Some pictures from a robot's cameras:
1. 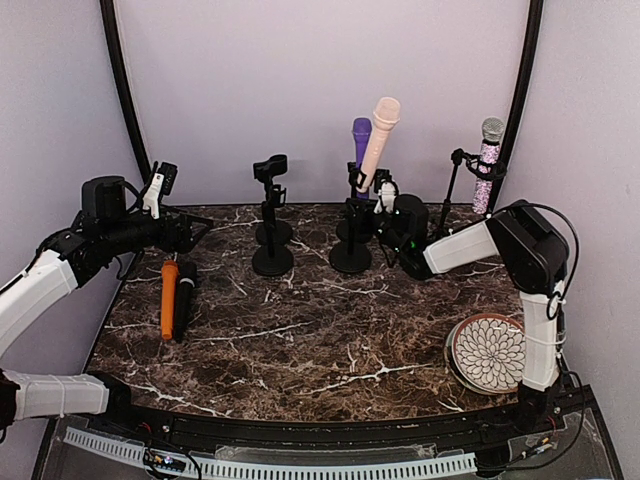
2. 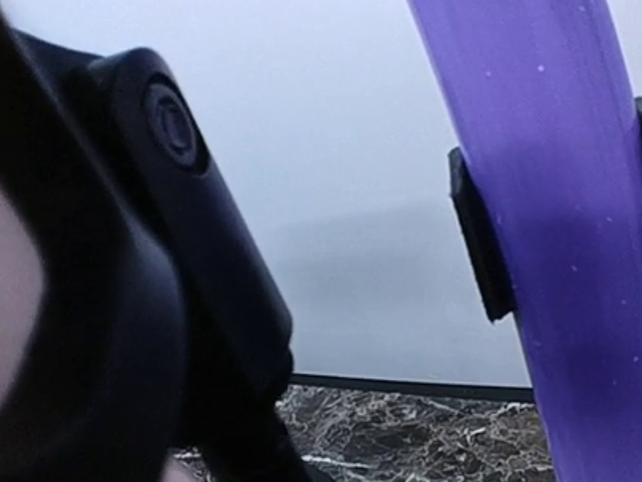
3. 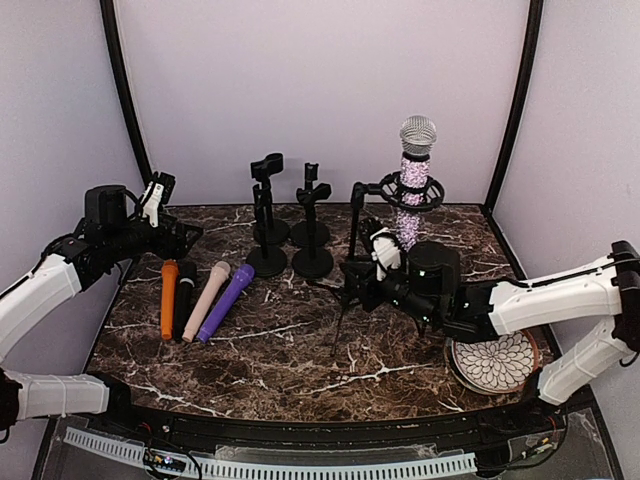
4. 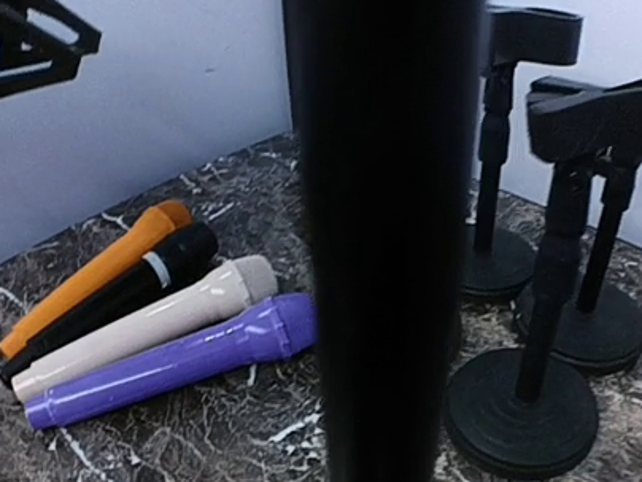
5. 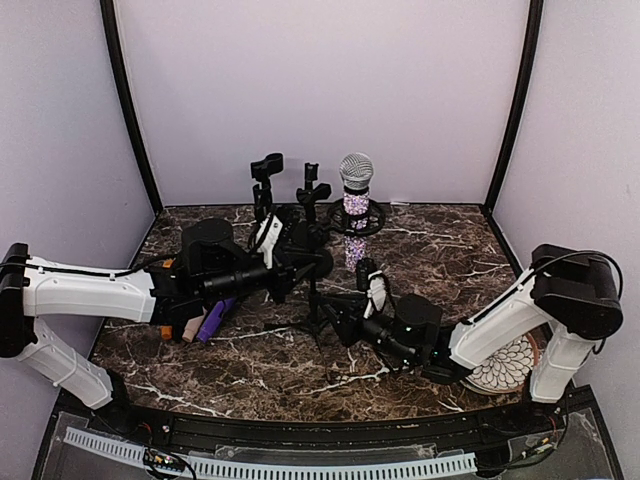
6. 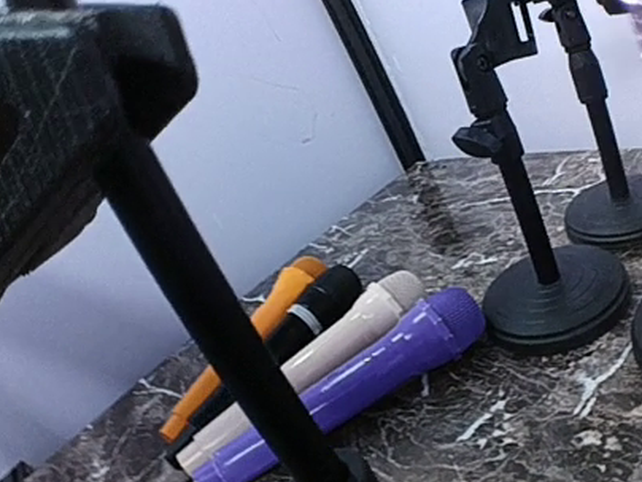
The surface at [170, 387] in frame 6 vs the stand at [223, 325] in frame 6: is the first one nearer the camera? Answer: No.
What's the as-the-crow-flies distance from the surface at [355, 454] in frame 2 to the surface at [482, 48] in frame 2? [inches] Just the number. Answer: 14
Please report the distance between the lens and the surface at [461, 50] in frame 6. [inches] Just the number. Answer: 12
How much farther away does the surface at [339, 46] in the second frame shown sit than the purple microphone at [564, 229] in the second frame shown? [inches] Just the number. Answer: 11
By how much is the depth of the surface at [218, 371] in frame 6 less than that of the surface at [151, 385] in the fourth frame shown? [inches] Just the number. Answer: 11
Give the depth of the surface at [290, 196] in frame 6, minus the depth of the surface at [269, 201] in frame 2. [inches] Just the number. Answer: 12
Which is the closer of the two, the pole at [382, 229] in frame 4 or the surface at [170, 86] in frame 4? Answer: pole at [382, 229] in frame 4
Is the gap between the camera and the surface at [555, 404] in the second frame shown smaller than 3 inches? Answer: No.
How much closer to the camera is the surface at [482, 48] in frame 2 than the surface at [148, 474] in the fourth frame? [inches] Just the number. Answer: 10
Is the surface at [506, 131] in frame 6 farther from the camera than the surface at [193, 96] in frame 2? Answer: No.
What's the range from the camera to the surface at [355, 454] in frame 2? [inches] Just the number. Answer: 15
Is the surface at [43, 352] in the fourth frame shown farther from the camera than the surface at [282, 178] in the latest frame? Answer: No.
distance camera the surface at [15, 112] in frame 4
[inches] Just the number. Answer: 22
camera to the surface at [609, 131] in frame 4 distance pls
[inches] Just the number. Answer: 8
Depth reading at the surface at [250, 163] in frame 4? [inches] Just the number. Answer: 28
